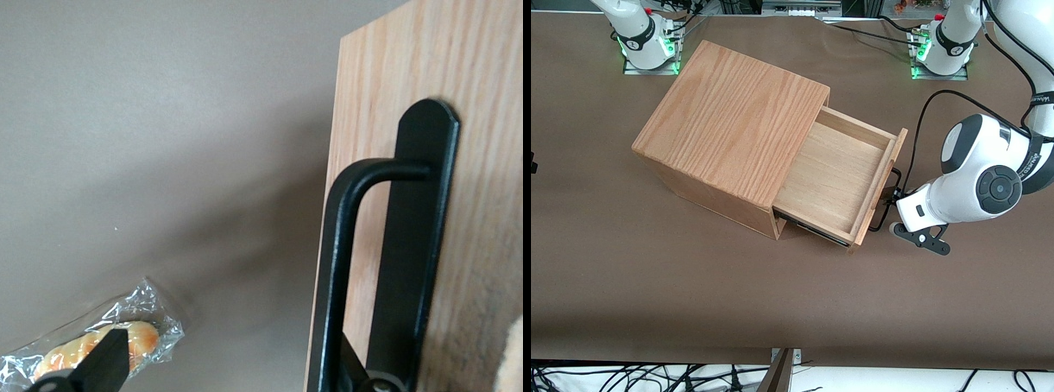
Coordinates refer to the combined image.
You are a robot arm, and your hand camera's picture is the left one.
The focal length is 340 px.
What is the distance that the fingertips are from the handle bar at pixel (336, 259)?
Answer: 7.9 centimetres
